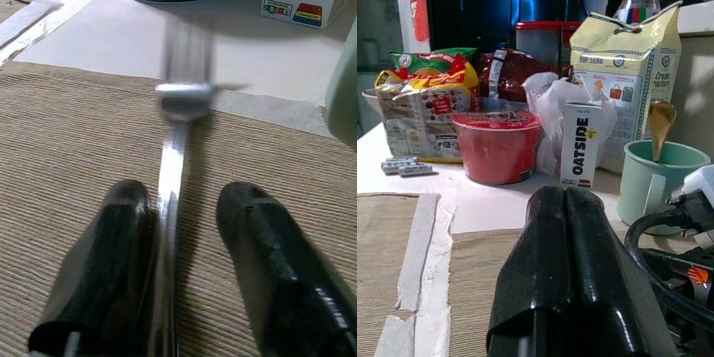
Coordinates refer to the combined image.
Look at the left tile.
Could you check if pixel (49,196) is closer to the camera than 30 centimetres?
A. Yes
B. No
A. Yes
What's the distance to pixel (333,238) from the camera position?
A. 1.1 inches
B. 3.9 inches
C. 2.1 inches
B. 3.9 inches
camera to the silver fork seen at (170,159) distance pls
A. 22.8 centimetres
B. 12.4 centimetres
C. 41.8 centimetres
B. 12.4 centimetres
